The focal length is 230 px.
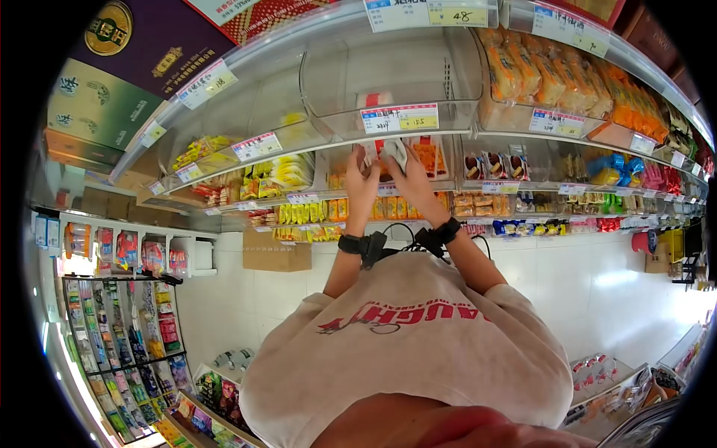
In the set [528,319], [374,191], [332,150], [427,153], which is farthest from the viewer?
[332,150]

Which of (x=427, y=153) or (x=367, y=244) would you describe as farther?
(x=427, y=153)

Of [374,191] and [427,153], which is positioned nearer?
[374,191]

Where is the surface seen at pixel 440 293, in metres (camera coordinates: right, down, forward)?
(0.105, 0.103, 0.348)

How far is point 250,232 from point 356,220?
1444 mm

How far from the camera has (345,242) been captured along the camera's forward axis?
1.491 ft

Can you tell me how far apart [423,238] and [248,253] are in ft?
4.847

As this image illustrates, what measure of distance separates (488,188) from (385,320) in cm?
42.4

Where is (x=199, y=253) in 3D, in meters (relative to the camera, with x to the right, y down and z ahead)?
(-1.823, 0.251, 1.875)

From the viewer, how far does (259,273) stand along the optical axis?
1.894m

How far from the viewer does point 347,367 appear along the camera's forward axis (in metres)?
0.211

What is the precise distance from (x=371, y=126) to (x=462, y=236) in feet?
0.873

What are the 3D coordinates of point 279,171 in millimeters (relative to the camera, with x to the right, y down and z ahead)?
(-255, -156, 567)

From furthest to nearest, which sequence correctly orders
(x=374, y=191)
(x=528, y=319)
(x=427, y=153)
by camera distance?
(x=427, y=153)
(x=374, y=191)
(x=528, y=319)

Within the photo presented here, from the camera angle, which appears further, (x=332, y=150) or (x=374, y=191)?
(x=332, y=150)

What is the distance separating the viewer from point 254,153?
0.361 m

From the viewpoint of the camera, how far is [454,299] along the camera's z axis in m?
0.335

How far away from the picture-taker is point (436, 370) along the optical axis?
19.2 centimetres

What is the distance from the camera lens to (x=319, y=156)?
2.085ft

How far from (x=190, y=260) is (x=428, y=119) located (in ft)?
8.012

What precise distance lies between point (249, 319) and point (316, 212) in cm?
193.2

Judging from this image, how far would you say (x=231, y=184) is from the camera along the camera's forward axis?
2.355 feet

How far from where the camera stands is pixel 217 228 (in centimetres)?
198.8
